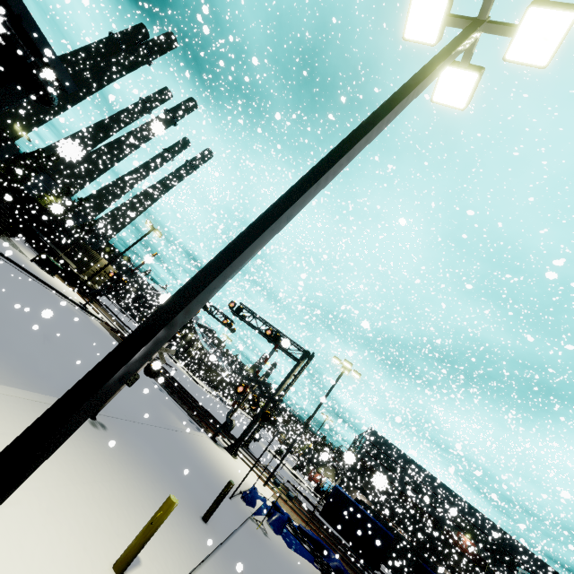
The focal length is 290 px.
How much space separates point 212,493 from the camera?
10469mm

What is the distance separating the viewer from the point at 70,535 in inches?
173

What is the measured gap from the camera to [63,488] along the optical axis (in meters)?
5.11

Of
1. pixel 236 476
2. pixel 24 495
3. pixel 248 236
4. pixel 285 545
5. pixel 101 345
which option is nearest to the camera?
pixel 248 236

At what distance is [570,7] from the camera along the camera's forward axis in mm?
3988

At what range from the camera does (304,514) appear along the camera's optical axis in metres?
20.3

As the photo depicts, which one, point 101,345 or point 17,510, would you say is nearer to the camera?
point 17,510

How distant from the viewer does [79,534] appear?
178 inches

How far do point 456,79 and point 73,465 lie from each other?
417 inches

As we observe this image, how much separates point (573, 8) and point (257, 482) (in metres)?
22.3

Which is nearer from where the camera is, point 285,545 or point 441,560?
point 285,545

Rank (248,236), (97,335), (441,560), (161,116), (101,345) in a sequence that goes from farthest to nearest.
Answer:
(441,560)
(97,335)
(101,345)
(161,116)
(248,236)

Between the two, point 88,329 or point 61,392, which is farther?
point 88,329

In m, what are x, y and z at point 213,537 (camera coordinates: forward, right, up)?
(7.79, -1.98, -6.81)

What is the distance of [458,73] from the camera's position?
524 centimetres

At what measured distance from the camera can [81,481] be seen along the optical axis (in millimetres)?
5637

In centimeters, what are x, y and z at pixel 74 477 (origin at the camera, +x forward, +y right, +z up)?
(558, -413, -371)

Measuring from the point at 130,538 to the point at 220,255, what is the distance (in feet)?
20.2

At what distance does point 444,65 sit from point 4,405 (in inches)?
388

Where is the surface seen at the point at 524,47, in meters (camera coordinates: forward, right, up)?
(4.50, 3.72, 3.76)

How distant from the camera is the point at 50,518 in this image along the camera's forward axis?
439cm

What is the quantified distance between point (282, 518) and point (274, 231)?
625 inches

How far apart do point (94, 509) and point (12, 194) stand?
4850 cm
